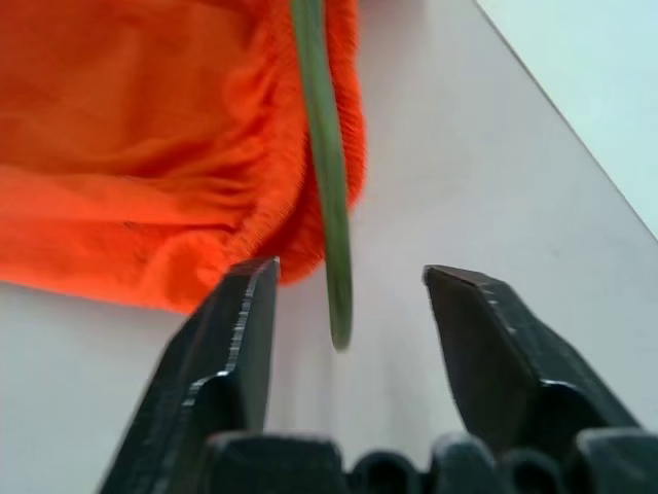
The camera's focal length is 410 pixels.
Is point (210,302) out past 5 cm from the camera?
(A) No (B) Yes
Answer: (B) Yes
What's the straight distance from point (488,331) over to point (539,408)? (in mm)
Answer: 14 mm.
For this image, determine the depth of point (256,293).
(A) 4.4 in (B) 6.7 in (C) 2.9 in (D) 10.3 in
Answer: (C) 2.9 in
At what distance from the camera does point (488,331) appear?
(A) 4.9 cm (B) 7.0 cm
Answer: (B) 7.0 cm
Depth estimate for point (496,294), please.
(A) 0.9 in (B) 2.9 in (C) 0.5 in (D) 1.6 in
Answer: (B) 2.9 in
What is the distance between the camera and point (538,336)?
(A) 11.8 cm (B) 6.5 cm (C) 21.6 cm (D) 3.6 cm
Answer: (B) 6.5 cm
